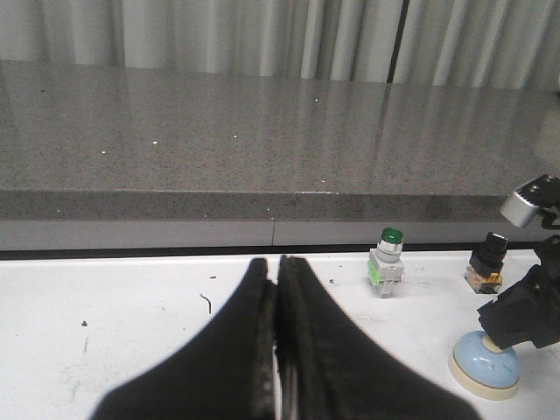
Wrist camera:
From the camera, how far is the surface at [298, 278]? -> 0.104 m.
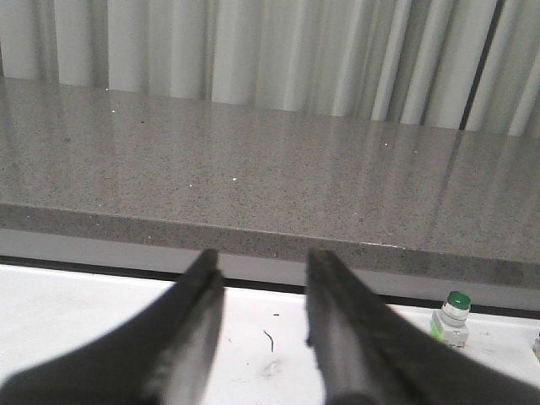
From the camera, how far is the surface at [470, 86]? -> 1.080 m.
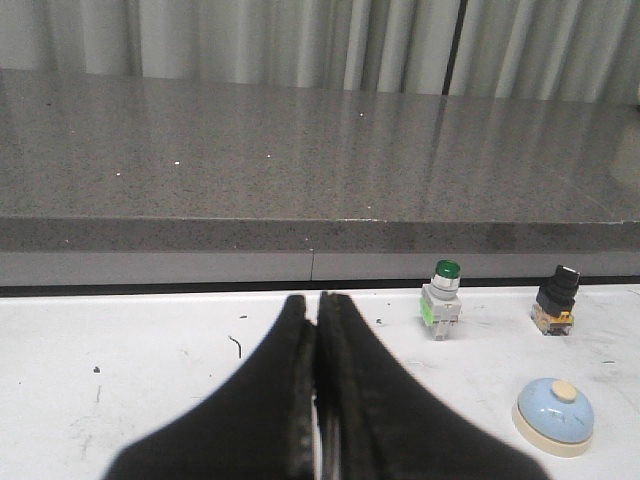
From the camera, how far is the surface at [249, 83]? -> 1.093 m.
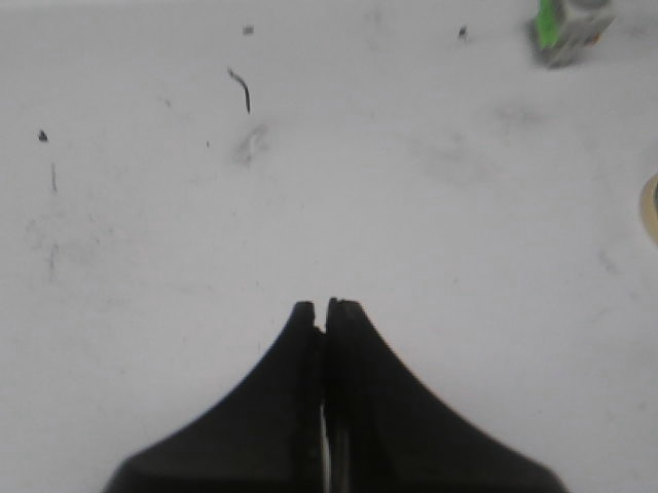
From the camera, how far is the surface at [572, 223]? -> 0.309 m.
